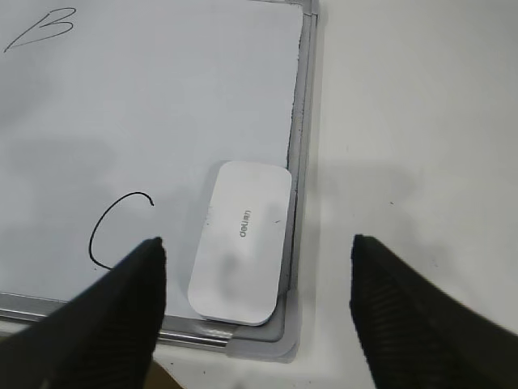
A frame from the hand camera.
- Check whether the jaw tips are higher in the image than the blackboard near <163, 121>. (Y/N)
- N
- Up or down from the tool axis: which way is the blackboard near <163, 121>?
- down
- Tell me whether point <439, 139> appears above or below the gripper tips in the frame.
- above
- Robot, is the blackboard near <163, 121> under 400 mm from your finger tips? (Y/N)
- Y
